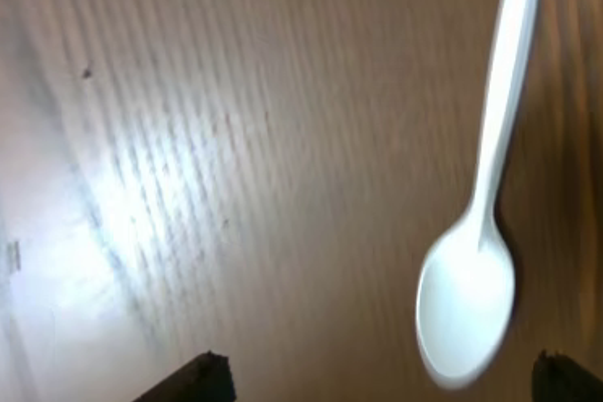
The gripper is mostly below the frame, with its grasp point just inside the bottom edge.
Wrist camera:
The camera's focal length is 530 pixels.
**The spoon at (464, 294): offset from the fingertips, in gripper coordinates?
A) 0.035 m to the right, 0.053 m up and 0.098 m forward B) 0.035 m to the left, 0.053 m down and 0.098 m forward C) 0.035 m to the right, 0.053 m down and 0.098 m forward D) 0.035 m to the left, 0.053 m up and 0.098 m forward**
C

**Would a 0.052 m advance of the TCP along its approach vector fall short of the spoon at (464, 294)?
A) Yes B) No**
A

